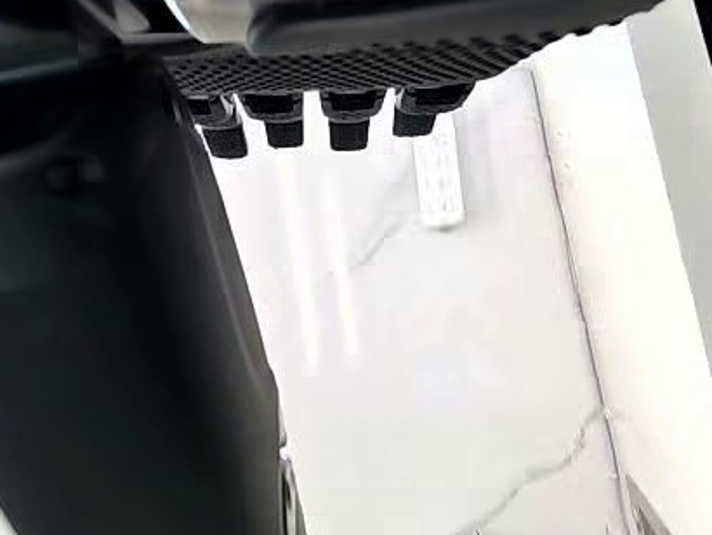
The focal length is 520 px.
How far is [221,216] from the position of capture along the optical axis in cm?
7.2

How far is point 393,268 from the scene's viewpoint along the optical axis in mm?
923

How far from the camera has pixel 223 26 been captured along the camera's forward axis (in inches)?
2.35

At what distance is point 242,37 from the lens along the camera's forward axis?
0.06 meters

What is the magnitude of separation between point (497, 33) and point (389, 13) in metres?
0.02

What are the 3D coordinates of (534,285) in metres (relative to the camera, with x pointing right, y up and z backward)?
(0.279, -0.027, -0.857)

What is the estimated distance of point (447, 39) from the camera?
0.221ft

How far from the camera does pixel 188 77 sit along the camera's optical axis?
84 mm

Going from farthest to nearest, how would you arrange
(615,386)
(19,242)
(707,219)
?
(615,386), (707,219), (19,242)

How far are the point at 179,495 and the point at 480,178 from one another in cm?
88.2

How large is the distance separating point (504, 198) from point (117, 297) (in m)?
0.88

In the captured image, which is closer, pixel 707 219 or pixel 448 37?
pixel 448 37

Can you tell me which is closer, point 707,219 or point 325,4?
point 325,4

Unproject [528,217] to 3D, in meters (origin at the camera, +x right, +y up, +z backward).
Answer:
(0.277, 0.081, -0.868)

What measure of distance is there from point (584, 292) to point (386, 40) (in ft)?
2.58

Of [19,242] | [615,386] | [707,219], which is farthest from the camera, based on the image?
[615,386]

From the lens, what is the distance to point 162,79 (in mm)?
59

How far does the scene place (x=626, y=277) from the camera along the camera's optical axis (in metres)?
0.52

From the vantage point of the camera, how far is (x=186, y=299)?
0.06 metres

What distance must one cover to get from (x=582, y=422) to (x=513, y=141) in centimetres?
45.0

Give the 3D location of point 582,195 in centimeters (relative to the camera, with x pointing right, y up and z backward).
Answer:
(26.8, 8.7, -64.6)

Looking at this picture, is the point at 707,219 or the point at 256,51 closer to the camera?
the point at 256,51
